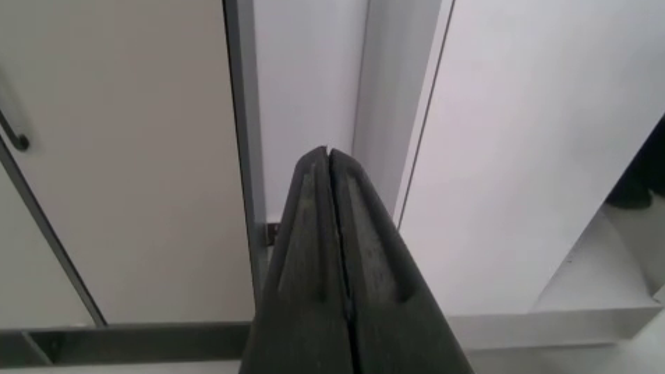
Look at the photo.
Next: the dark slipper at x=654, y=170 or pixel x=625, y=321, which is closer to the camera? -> dark slipper at x=654, y=170
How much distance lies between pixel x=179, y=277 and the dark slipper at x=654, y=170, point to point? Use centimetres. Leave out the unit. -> 57.5
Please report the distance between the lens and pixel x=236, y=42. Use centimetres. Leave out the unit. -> 33.4
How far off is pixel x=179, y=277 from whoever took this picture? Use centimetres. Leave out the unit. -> 50.9
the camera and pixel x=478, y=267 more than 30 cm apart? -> yes
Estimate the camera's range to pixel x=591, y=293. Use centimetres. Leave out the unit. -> 67.1
